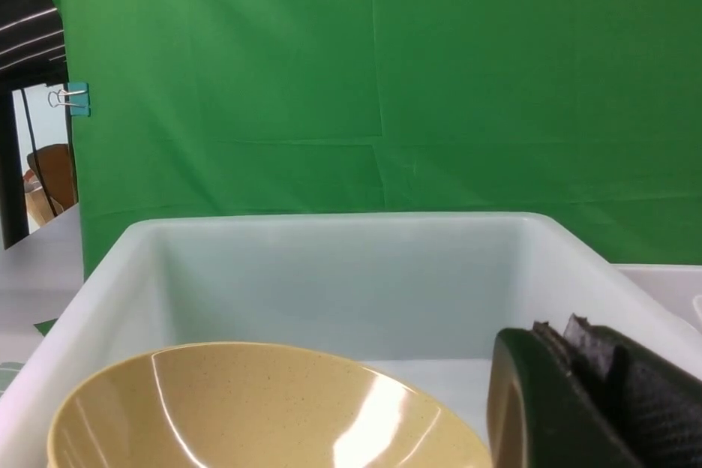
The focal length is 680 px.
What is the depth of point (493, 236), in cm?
64.8
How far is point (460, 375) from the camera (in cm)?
65.5
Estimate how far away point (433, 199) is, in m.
0.687
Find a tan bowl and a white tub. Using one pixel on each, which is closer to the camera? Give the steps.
Tan bowl: pixel (214, 405), depth: about 42.7 cm
White tub: pixel (394, 290), depth: about 66.7 cm
Compare the depths: 42.7 < 66.7
Answer: tan bowl
